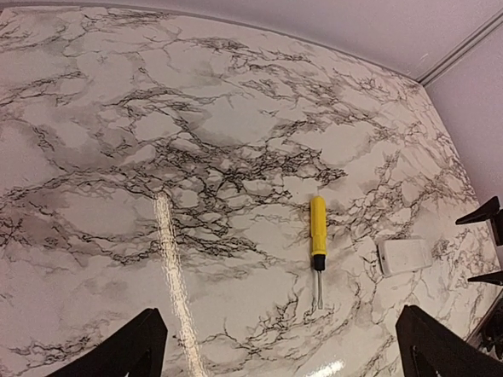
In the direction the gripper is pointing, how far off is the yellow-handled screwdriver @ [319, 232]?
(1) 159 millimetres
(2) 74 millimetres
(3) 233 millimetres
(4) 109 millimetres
(3)
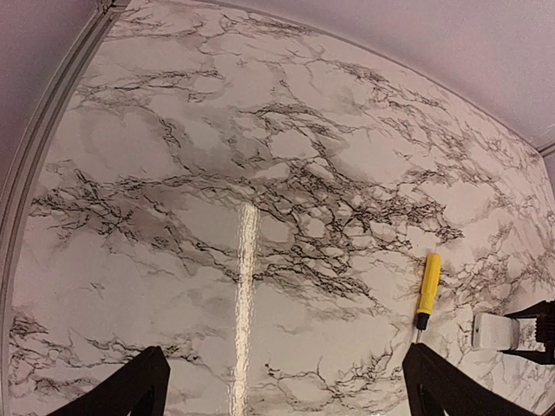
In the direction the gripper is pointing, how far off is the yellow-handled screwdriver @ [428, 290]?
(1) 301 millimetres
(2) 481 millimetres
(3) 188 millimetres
(3)
